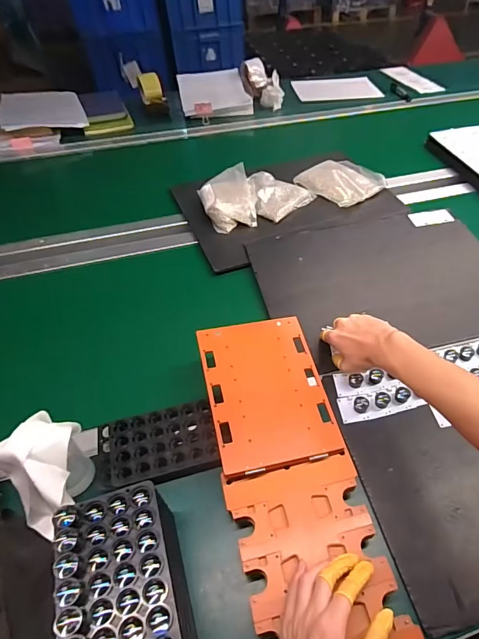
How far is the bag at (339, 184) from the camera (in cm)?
96.9
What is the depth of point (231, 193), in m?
0.872
